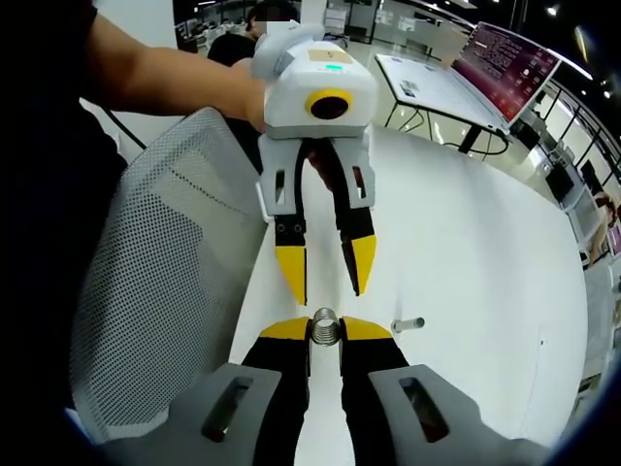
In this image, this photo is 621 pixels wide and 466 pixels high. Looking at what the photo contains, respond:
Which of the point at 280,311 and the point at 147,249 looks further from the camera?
the point at 280,311

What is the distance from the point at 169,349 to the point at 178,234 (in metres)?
0.132

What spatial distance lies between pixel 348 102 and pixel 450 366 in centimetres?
31.5

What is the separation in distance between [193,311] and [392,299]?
9.65 inches

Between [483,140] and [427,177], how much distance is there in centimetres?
307.3

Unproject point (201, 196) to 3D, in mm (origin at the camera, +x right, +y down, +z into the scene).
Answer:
(-137, -39, 211)

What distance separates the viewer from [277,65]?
0.310ft

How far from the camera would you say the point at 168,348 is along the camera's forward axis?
15.2 cm

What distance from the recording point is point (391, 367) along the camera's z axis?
59mm

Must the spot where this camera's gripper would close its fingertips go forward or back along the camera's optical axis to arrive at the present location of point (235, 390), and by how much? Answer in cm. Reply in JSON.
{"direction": "back", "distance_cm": 7.7}

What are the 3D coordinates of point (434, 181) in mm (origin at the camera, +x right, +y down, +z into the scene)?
(229, -97, 356)

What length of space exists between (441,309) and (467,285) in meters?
0.067

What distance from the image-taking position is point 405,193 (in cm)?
33.0

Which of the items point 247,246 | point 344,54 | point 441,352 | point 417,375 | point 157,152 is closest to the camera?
point 417,375

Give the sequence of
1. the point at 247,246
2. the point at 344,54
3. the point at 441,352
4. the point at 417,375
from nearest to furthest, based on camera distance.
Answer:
the point at 417,375
the point at 344,54
the point at 441,352
the point at 247,246

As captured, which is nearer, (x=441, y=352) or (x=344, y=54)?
(x=344, y=54)

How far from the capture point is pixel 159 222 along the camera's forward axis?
0.162 m

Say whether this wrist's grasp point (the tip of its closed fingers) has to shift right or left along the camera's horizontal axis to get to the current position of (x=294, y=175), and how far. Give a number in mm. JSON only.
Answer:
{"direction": "left", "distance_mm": 22}

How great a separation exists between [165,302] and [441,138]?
2.339 metres

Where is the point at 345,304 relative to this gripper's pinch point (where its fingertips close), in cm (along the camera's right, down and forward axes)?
(2.9, 2.7, 10.9)

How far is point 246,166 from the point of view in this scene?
0.841 feet

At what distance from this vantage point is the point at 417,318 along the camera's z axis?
0.172m

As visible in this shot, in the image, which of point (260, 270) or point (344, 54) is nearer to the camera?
point (344, 54)

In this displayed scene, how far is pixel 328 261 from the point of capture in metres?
0.261

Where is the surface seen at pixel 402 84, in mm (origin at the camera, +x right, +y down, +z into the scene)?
(154, -267, 287)

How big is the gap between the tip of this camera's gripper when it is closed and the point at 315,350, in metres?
0.109

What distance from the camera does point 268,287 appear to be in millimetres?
240
